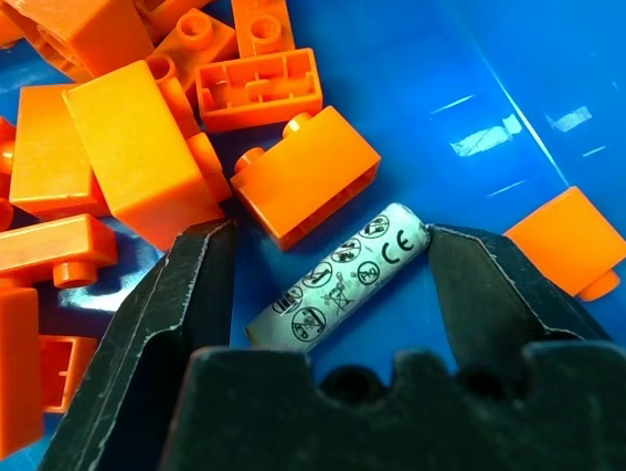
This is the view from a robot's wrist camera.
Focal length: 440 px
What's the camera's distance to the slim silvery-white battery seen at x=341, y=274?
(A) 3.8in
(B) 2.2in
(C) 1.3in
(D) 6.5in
A
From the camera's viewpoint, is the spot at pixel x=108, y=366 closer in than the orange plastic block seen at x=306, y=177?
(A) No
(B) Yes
B
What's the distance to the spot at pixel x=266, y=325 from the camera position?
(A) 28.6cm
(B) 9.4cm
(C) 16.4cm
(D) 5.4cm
B
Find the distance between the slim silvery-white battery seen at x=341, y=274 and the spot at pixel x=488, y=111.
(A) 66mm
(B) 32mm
A
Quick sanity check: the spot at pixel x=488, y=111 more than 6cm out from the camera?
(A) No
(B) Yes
B
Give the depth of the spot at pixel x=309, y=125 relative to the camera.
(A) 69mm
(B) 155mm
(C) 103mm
C
